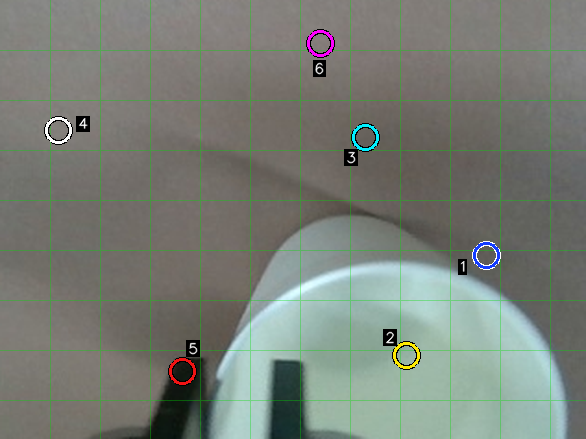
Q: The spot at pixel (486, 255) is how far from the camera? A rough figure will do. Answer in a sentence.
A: The spot at pixel (486, 255) sits 235 millimeters from the camera.
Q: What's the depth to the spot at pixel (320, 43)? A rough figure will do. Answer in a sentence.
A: The depth of the spot at pixel (320, 43) is 215 millimeters.
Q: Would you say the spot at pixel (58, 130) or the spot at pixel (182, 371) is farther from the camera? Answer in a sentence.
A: In terms of distance to the camera, between the spot at pixel (58, 130) and the spot at pixel (182, 371) the larger belongs to the spot at pixel (58, 130).
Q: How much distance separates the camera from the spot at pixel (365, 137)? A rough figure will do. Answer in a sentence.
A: The spot at pixel (365, 137) lies at roughly 224 millimeters from the camera.
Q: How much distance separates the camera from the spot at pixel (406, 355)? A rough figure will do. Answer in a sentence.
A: The spot at pixel (406, 355) sits 240 millimeters from the camera.
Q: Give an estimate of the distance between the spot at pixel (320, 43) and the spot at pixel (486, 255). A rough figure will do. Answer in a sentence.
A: The 3D distance between the spot at pixel (320, 43) and the spot at pixel (486, 255) comes to 87 millimeters.
